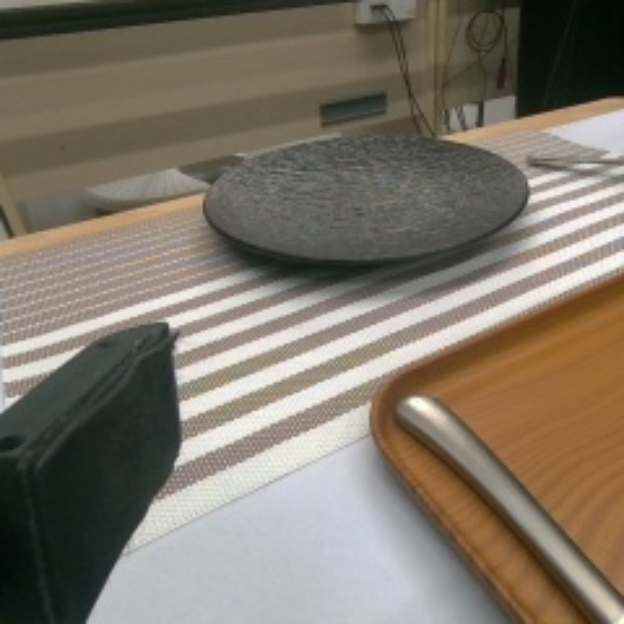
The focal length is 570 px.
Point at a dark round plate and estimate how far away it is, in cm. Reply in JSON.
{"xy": [349, 201], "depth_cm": 38.3}
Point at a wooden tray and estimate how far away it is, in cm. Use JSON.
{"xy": [562, 386], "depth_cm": 22.8}
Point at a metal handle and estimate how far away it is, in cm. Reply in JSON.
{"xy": [425, 417], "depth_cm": 20.9}
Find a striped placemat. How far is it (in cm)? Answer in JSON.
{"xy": [300, 334], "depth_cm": 27.0}
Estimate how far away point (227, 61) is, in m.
1.334
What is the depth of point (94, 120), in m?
1.249
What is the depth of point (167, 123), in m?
1.336
